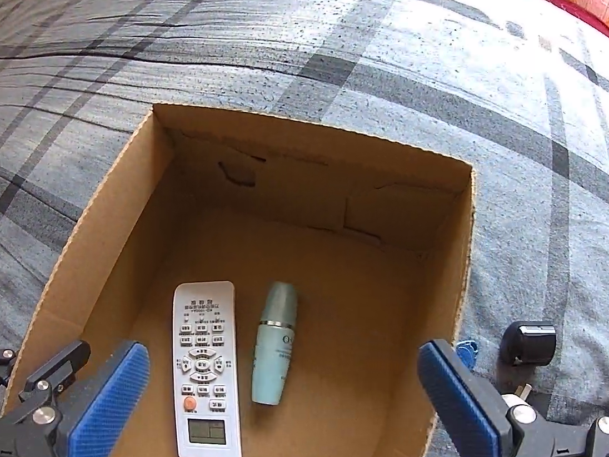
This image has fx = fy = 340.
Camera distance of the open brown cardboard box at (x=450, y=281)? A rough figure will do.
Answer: 170 mm
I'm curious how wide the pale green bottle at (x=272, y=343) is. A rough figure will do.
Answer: 26 mm
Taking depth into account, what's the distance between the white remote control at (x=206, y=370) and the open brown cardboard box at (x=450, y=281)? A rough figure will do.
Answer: 169 mm
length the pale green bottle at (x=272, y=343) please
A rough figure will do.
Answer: 89 mm
